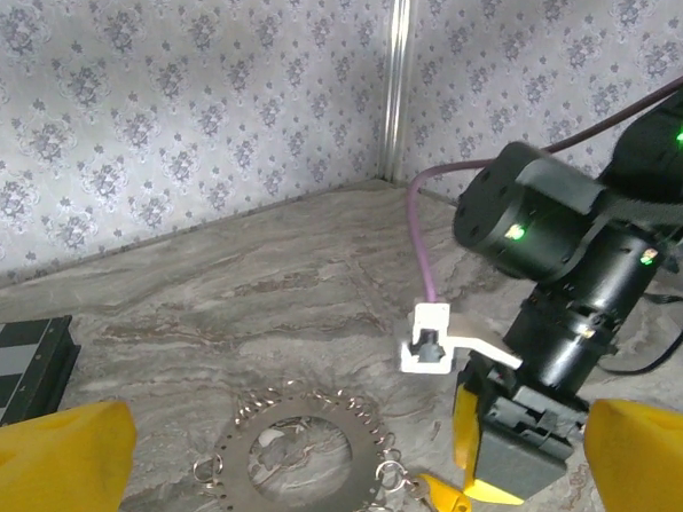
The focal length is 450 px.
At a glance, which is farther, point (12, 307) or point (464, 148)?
point (464, 148)

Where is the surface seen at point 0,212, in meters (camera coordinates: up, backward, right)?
(0.056, -0.579, -0.436)

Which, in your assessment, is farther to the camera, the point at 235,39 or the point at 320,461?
the point at 235,39

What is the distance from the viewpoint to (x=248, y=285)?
600 mm

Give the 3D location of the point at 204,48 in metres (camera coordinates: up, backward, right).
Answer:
(0.313, -0.681, -0.207)

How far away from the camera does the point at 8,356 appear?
16.07 inches

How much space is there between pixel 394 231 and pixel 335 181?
26.3cm

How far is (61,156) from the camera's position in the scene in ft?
1.979

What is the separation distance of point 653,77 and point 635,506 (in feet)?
2.519

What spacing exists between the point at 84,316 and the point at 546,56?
0.798m

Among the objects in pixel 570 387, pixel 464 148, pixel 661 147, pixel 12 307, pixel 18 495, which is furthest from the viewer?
pixel 464 148

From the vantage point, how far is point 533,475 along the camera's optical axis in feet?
0.887

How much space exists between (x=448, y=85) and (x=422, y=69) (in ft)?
0.240

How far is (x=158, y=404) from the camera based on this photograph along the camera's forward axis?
0.418 meters

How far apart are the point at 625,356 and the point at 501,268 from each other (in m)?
0.346

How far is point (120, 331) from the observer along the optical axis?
1.671 ft

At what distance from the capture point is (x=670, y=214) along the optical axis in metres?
0.227

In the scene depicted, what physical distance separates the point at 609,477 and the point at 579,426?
200 mm

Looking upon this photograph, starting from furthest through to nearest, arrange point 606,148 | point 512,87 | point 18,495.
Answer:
point 512,87
point 606,148
point 18,495

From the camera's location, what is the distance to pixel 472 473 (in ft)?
0.930

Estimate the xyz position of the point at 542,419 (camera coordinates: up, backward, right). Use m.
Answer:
(-0.095, -0.256, 0.117)

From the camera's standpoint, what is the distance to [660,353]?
1.655ft

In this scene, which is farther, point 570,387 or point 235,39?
point 235,39
